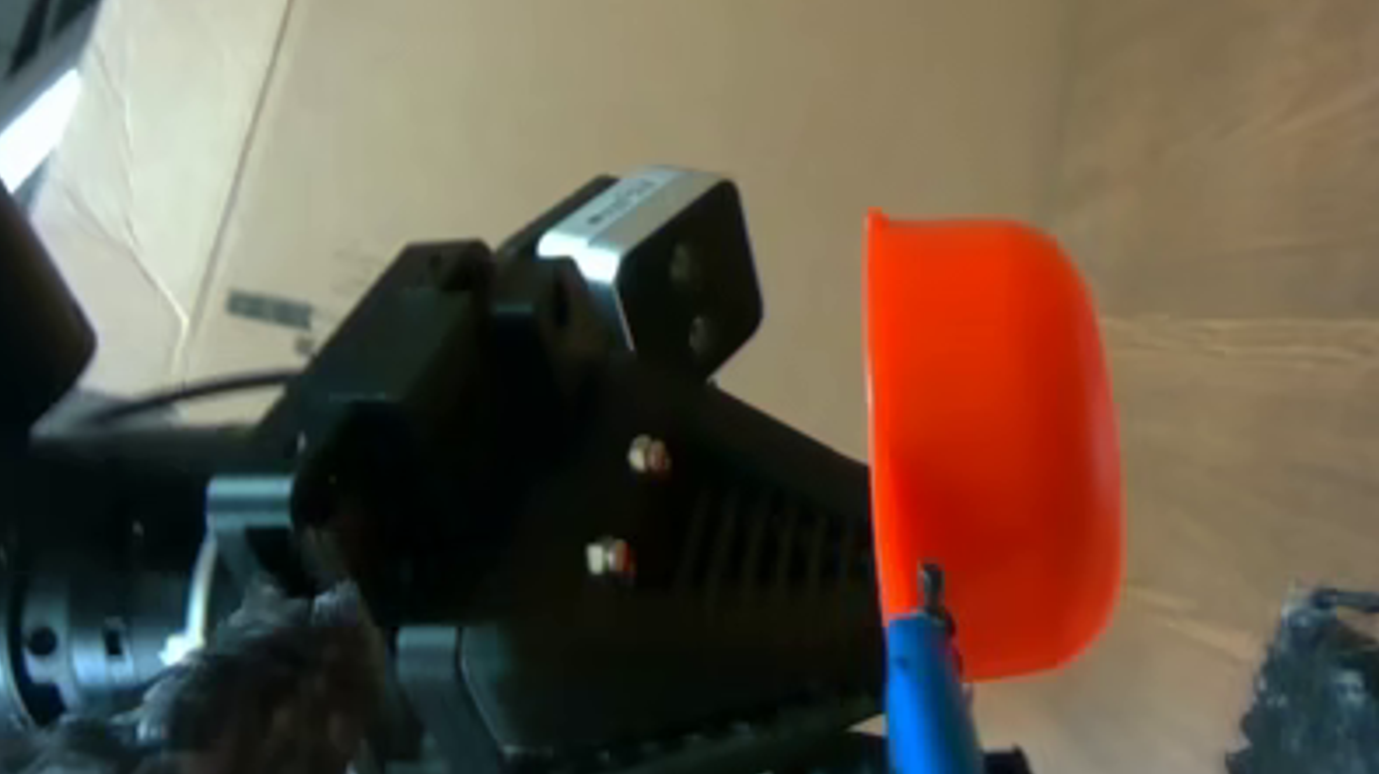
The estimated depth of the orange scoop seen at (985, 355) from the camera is 0.140m.
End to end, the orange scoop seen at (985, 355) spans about 0.058m.
